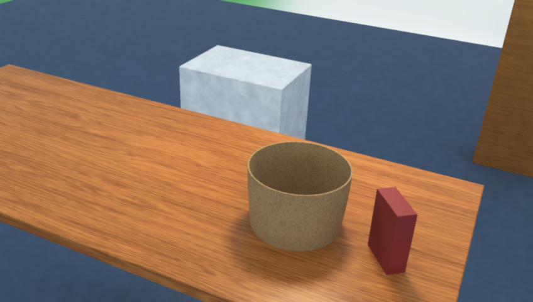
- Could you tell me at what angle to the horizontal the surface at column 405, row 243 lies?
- Approx. 90 deg.
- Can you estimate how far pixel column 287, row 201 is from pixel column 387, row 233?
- Approx. 7.8 inches.
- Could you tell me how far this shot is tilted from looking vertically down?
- Approx. 61 deg.
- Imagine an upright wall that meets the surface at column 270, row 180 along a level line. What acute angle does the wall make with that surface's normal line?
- Approx. 85 deg.
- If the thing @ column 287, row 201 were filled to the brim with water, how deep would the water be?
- Approx. 5.5 inches.
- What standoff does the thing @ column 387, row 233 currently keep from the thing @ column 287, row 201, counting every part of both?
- Approx. 2.2 inches.
